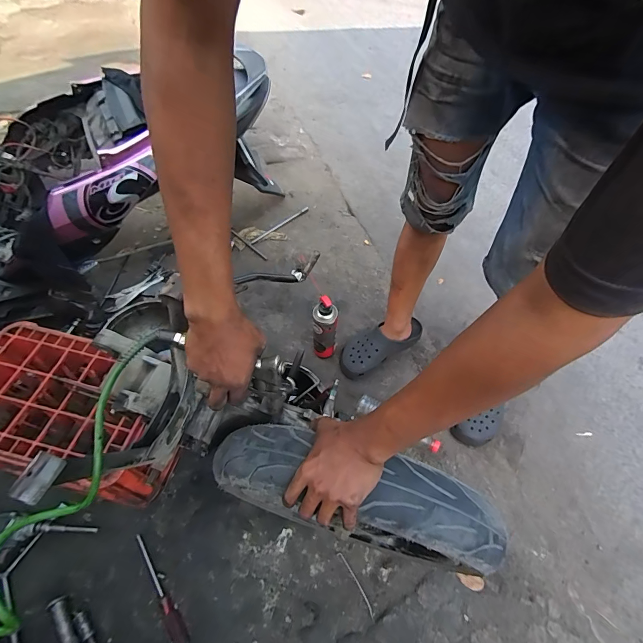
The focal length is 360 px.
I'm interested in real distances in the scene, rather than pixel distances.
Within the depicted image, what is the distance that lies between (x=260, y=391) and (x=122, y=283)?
965mm

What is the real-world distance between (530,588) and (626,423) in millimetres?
546

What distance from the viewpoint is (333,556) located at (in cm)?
79.8

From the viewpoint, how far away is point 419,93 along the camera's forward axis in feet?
1.878

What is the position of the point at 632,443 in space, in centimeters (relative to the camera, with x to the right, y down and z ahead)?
(83.9, 32.9, 95.2)

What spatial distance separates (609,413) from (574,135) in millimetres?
877

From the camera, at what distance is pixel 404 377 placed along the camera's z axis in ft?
3.433

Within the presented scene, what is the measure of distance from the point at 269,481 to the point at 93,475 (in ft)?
0.650

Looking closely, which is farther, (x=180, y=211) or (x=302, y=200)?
(x=302, y=200)

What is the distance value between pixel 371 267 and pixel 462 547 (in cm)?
95.9

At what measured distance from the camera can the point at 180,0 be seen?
26.1 cm

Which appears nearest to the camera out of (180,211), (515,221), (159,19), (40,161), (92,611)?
(159,19)

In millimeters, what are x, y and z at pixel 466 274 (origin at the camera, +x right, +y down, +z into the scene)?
(505, -164, 1246)

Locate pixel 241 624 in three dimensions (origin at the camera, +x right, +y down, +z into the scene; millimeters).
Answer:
(-161, 616, 716)

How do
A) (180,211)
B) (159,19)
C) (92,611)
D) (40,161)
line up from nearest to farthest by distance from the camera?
1. (159,19)
2. (180,211)
3. (92,611)
4. (40,161)

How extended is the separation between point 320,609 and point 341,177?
57.79 inches

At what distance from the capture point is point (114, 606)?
72.9 centimetres

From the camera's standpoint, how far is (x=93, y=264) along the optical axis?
1.040 metres

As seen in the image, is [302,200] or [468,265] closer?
[468,265]

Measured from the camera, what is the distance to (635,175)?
186 millimetres

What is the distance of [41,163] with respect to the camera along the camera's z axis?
3.538 ft

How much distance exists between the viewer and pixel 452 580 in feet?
2.481

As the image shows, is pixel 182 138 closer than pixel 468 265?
Yes
